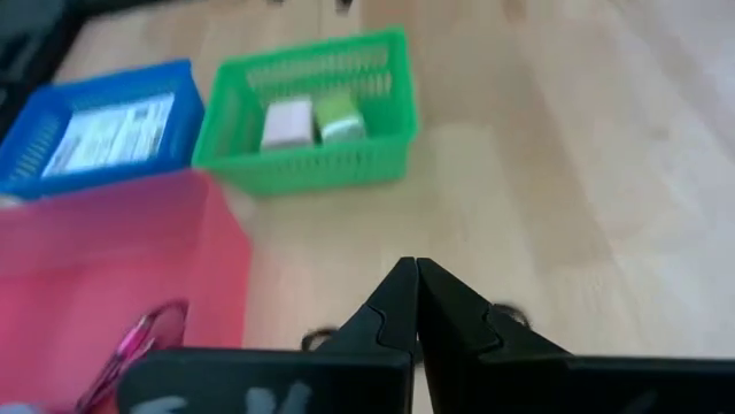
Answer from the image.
The distance from the camera to pixel (310, 334) comes out to 23.1 centimeters.
The camera sees pixel (380, 321) at a depth of 6.7 centimeters.
Going straight from pixel (517, 185) to pixel (40, 327) covers 35.8 centimeters.
Depth-wise, pixel (25, 189) exceeds pixel (114, 354) by 4.7 centimeters.
The vector from pixel (310, 334) to pixel (103, 282) has a length of 17.4 centimeters.
As the crow flies, pixel (25, 189) to pixel (380, 321) is 33.9 centimeters.
